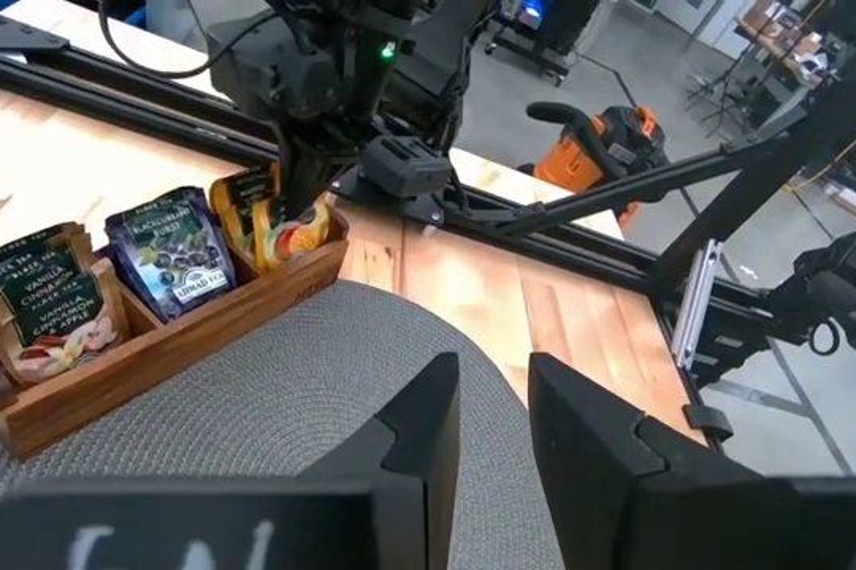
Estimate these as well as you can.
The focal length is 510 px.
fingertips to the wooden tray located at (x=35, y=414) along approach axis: 11.9 centimeters
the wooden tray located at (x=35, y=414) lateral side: left
